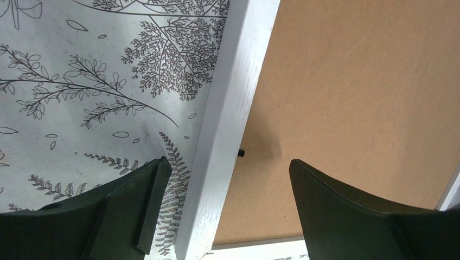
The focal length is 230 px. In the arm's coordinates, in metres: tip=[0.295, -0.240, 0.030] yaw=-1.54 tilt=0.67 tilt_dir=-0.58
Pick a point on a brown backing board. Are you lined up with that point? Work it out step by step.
Brown backing board: pixel (355, 109)
Spot straight below the gripper: (227, 161)
Error right in the image ~ 0.112 m
Error up in the image ~ 0.024 m
Image right, in the arm's axes = (cos(yaw), sin(yaw)) = (cos(-1.54), sin(-1.54)) = (0.031, -1.000)
Image up, in the arm's axes = (-sin(yaw), cos(yaw)) = (1.000, 0.031)
Move = error right * image right + error up * image up = 0.112 * (0.031, -1.000) + 0.024 * (1.000, 0.031) = (0.027, -0.111) m
Goal = tip + move = (0.295, -0.240) + (0.027, -0.111) = (0.322, -0.351) m
Length of the move = sqrt(0.027**2 + (-0.111)**2) = 0.114 m
Lined up (within 0.02 m)? 0.114 >= 0.02, so no
